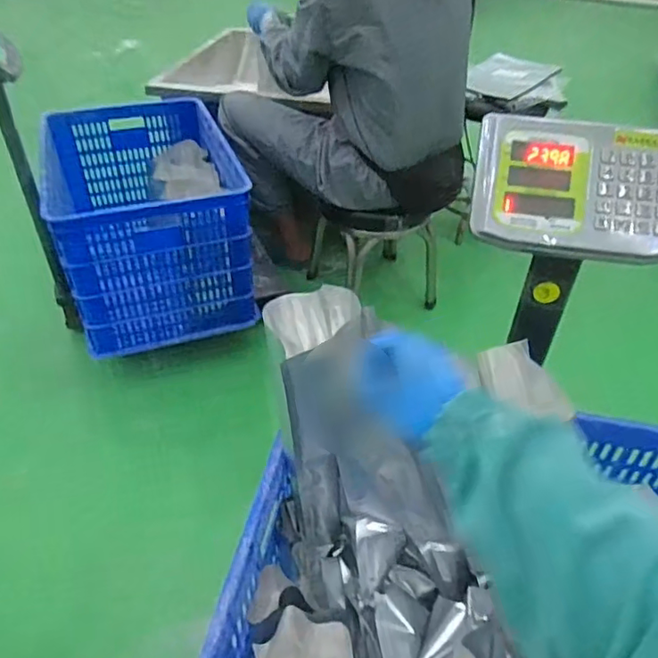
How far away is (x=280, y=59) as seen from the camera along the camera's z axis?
131.5cm

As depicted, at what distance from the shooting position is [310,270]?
173.6 centimetres

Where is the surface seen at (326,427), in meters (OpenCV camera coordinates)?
(-0.002, 0.105, 0.608)

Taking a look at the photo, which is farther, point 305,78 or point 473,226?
point 305,78

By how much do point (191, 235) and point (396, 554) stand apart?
2.614ft

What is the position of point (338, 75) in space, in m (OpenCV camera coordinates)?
(0.021, -0.562, 1.262)

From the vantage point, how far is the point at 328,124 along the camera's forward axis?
1361 mm

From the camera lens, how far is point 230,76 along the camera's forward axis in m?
1.940

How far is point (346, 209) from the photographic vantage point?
1366mm

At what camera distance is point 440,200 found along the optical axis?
4.819ft

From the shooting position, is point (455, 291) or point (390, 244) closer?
point (455, 291)

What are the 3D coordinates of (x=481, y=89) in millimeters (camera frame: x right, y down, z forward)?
(443, -697, 1659)

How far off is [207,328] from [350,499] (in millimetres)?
808

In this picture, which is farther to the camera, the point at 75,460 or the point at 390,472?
the point at 75,460

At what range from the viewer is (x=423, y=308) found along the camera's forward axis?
5.324 ft

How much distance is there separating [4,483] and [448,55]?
1279 mm

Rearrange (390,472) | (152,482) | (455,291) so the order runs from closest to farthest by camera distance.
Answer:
1. (390,472)
2. (152,482)
3. (455,291)

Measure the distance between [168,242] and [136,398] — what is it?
43.7 cm

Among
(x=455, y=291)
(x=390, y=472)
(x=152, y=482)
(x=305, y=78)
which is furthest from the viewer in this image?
(x=455, y=291)

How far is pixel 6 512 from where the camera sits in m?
1.054

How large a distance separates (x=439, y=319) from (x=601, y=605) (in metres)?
1.290

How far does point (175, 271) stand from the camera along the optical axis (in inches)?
49.50

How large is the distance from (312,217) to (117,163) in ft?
1.803
